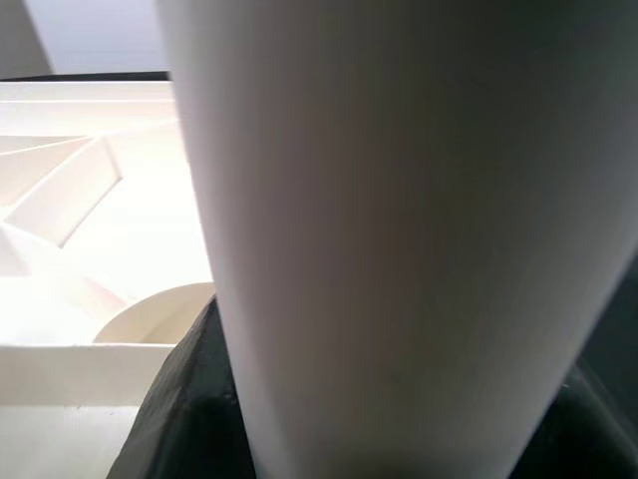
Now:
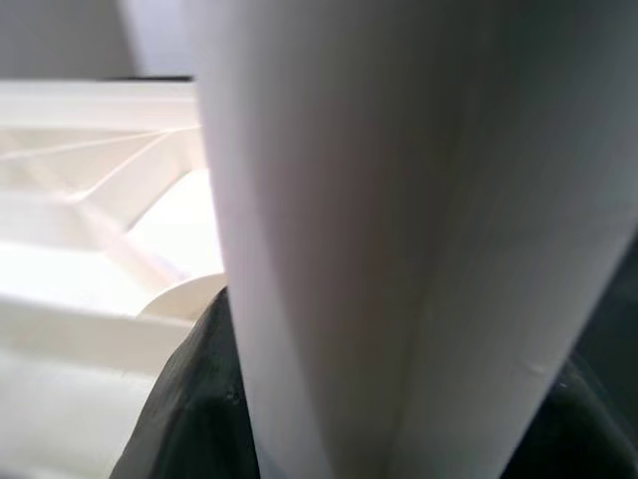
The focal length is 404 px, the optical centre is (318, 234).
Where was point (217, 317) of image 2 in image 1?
on the gripper
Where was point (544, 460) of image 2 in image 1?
on the gripper
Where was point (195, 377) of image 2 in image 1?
on the gripper
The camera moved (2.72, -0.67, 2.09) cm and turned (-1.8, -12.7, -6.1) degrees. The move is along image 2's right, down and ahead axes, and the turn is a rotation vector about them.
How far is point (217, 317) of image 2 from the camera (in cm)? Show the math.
In image 1: it moves with the camera, so can't triangulate
Depth: about 6.9 cm
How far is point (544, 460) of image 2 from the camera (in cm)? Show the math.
In image 1: it moves with the camera, so can't triangulate
Depth: about 6.1 cm
